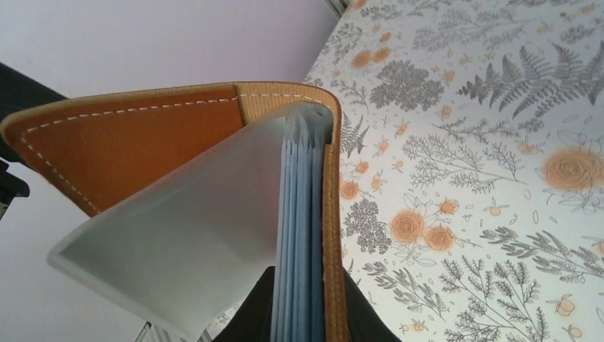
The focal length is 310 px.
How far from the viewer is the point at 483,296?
0.30 meters

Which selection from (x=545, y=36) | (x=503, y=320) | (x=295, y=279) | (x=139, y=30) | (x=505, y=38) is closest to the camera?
(x=295, y=279)

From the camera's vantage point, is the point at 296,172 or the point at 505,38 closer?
the point at 296,172

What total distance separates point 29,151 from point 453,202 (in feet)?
1.21

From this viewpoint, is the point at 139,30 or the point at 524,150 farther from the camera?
the point at 139,30

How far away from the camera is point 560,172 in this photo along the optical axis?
30.1 centimetres

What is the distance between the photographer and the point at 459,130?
38.5 cm

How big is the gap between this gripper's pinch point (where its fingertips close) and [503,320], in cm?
28.4

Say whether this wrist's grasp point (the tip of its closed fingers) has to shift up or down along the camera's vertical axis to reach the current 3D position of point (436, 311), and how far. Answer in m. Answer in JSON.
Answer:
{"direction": "down", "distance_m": 0.111}

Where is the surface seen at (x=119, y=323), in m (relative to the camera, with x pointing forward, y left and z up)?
(0.606, 0.369, -0.300)

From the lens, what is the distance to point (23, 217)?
1.497 ft

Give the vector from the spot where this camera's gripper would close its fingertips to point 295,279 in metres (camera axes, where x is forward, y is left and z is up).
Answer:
(-0.032, 0.004, 0.012)

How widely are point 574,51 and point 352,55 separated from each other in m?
0.33

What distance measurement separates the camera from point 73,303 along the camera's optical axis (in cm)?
54.0

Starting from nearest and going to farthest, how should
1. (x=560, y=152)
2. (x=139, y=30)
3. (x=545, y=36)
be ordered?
1. (x=560, y=152)
2. (x=545, y=36)
3. (x=139, y=30)

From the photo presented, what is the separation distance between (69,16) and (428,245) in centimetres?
56.0

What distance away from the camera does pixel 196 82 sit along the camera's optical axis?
0.55m

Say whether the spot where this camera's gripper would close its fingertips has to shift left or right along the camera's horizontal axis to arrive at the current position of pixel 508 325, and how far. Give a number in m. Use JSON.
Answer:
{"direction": "right", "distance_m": 0.188}

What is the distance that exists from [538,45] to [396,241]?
0.958ft

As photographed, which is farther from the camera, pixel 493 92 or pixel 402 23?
pixel 402 23

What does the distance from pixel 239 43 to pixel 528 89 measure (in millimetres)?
466

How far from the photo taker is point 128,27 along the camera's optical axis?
462 mm

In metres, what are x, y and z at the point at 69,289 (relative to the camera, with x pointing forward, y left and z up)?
(0.529, 0.409, -0.202)

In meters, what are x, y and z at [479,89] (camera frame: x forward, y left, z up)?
(0.390, -0.227, 0.108)

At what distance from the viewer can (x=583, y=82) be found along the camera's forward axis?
0.32 m

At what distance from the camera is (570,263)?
10.66 inches

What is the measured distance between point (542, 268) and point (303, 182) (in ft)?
1.04
